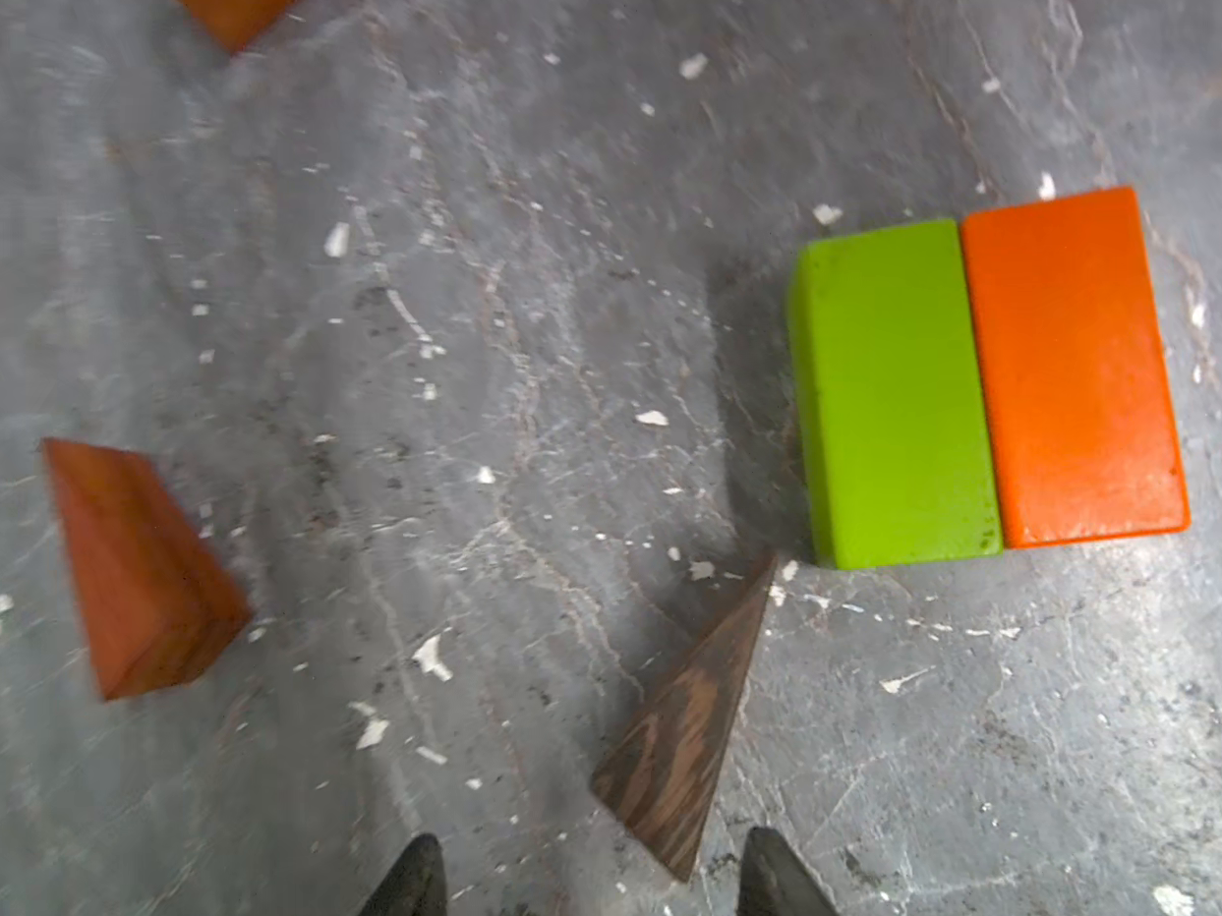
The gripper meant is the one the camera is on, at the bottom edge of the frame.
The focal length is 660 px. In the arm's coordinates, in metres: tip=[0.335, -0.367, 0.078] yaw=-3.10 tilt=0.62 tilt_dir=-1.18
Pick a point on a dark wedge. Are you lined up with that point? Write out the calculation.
Dark wedge: at (680, 727)
Going straight down, the gripper lands at: (630, 803)
Error right in the image ≈ 0.011 m
Error up in the image ≈ 0.014 m
Image right, in the arm's axes = (cos(yaw), sin(yaw)) = (cos(-3.10), sin(-3.10)) = (-0.999, -0.042)
Image up, in the arm's axes = (-sin(yaw), cos(yaw)) = (0.042, -0.999)
Move = error right · image right + error up · image up = 0.011 · (-0.999, -0.042) + 0.014 · (0.042, -0.999) = (-0.010, -0.014) m
Target = tip + move = (0.335, -0.367) + (-0.010, -0.014) = (0.325, -0.381) m
Distance to move = √((-0.010)² + (-0.014)²) = 0.017 m
Lined up (within 0.02 m)? 0.017 < 0.02, so yes
